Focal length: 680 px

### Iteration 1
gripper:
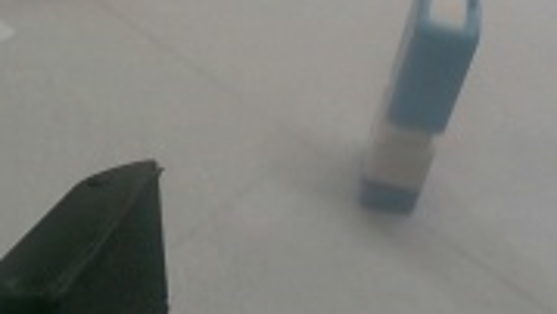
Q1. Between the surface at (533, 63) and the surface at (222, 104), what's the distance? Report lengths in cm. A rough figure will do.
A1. 11


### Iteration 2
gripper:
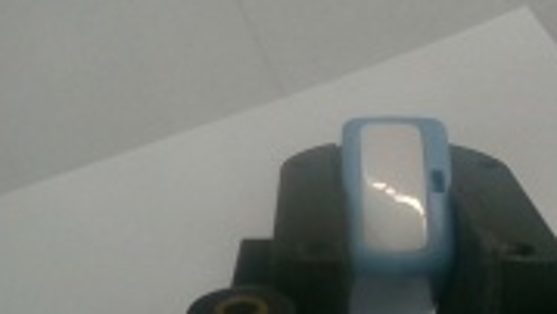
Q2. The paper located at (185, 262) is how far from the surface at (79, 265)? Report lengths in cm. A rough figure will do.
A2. 2

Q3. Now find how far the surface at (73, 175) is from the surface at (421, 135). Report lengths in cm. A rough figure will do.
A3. 9


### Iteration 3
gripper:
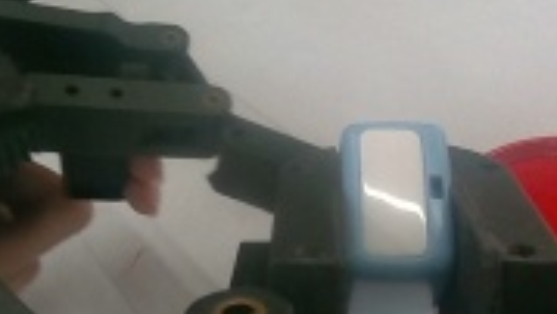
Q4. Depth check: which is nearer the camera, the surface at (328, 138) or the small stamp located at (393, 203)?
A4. small stamp located at (393, 203)

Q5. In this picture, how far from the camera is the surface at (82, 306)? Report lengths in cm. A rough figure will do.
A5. 25

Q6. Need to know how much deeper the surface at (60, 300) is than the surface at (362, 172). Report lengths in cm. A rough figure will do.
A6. 17

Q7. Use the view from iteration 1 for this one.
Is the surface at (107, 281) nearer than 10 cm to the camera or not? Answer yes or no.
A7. yes

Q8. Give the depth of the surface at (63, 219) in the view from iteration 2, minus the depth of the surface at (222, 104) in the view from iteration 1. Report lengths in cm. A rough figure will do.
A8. -7

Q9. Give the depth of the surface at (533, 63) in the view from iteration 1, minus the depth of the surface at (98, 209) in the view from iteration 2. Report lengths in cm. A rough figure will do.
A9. 9

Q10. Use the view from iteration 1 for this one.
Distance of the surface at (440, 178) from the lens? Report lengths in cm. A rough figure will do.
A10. 20

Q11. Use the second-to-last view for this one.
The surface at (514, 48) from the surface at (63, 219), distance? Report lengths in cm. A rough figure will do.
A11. 11

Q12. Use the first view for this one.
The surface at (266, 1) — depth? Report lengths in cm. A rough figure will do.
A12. 25

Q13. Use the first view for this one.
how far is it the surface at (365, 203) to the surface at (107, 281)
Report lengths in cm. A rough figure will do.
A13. 12

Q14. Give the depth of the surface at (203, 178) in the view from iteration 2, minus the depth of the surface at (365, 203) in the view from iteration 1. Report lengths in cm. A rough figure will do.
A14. -4

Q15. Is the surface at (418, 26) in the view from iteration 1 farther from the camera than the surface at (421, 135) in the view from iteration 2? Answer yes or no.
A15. yes

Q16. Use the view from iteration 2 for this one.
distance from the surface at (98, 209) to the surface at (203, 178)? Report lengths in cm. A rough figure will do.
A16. 2

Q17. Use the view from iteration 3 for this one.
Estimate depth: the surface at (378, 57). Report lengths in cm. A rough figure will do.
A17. 31

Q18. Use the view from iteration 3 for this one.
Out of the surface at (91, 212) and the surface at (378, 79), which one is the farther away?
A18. surface at (378, 79)

